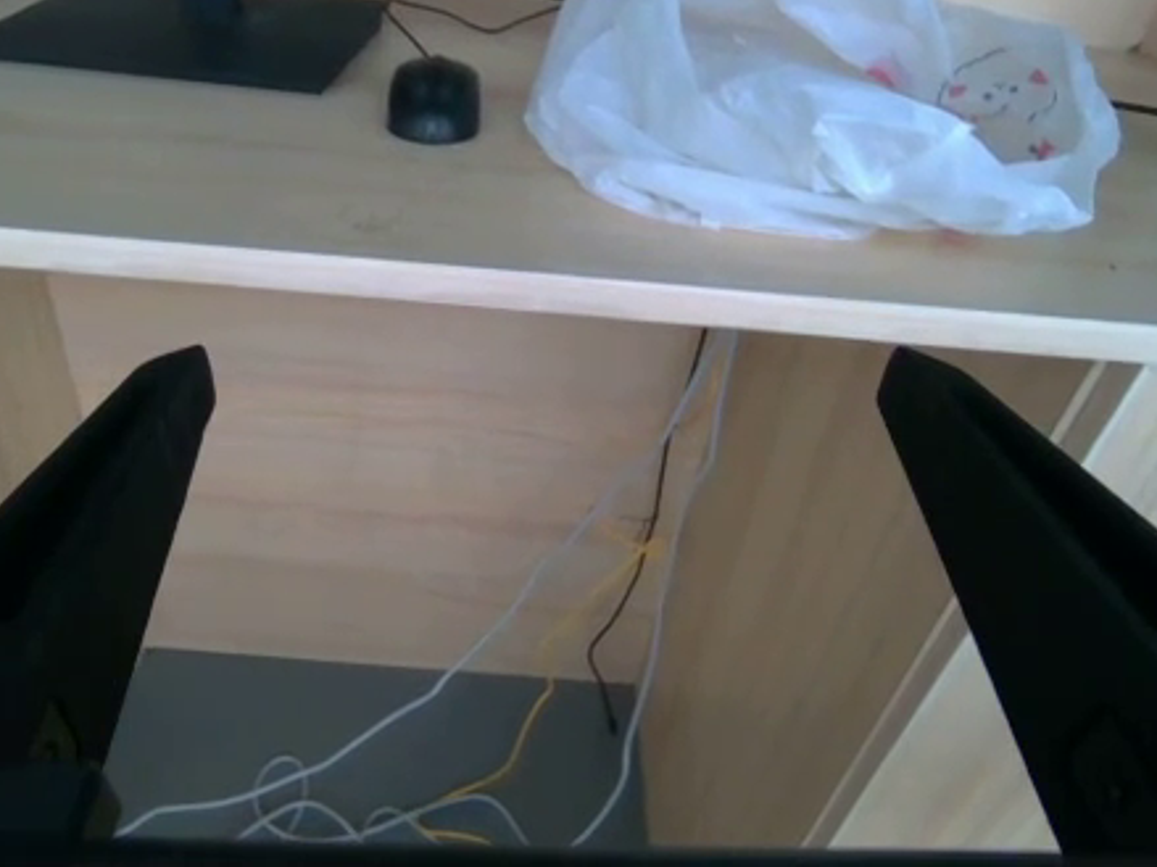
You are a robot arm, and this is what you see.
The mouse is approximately 46mm in width.
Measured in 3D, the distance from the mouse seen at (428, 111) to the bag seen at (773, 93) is 176mm.
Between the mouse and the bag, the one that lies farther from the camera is the mouse.
